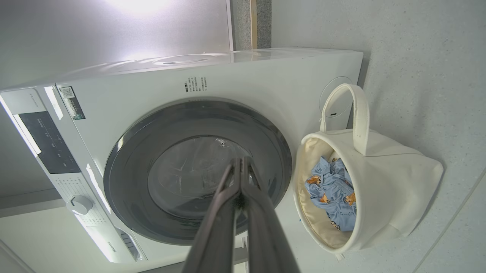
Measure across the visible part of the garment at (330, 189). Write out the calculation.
Physical size: about 18.9 cm
Edges: (319, 161), (348, 230)
Size in pixels = sqrt((348 - 319)^2 + (230 - 161)^2) = 75 px
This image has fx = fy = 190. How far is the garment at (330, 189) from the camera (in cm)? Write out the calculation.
Distance from the camera = focal length * physical size / size in pixels = 190 * 18.9 / 75 = 47.9 cm
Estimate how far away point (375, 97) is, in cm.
50.5
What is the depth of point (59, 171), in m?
0.460
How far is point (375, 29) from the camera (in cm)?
47.0
